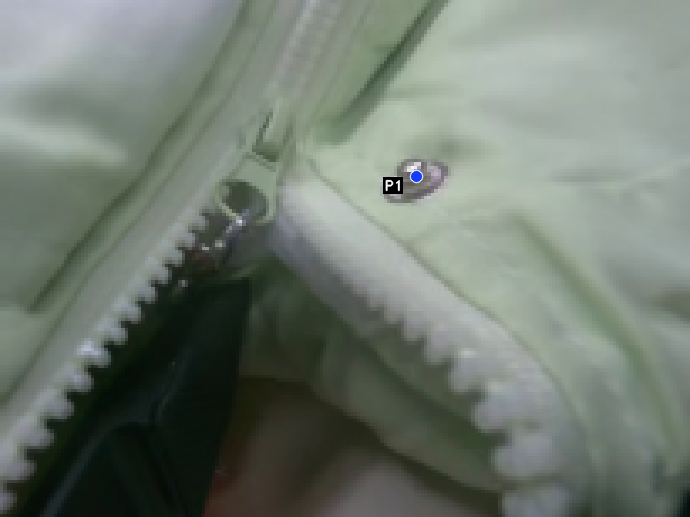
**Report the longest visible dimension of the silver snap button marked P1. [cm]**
It's about 1.2 centimeters long.

